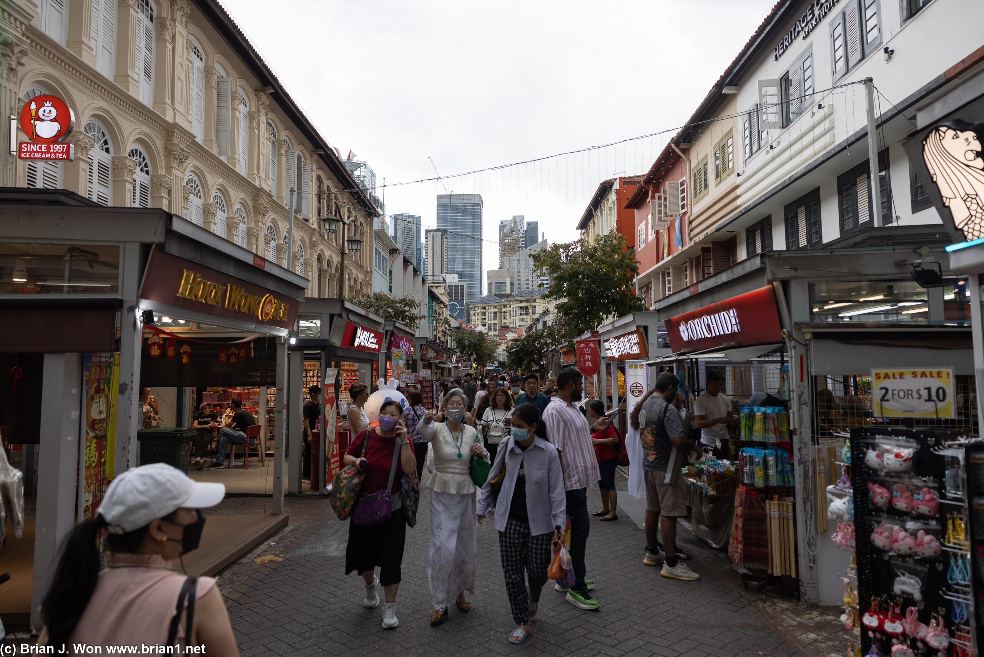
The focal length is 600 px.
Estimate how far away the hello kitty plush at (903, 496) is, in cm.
360.5
